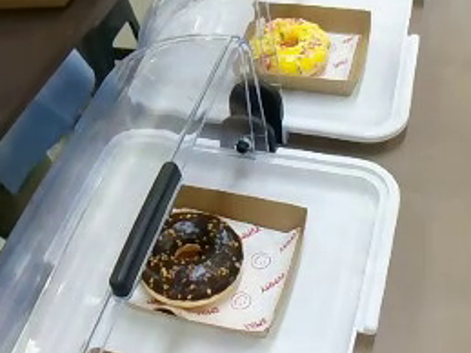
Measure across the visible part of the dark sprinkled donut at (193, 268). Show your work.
Actual span ≈ 8.8 cm
Edges: (174, 304), (218, 217)
Span in pixels = √((218 − 174)² + (304 − 217)²) = 97 px
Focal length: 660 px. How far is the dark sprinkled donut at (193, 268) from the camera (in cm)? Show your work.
Depth = focal length × actual span / span in pixels = 660 × 8.8 / 97 = 59.9 cm
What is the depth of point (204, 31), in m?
0.570
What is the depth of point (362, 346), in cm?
53.5
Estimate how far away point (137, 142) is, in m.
0.673
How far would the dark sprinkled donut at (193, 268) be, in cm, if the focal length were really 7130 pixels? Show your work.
Depth = focal length × actual span / span in pixels = 7130 × 8.8 / 97 = 646.8 cm
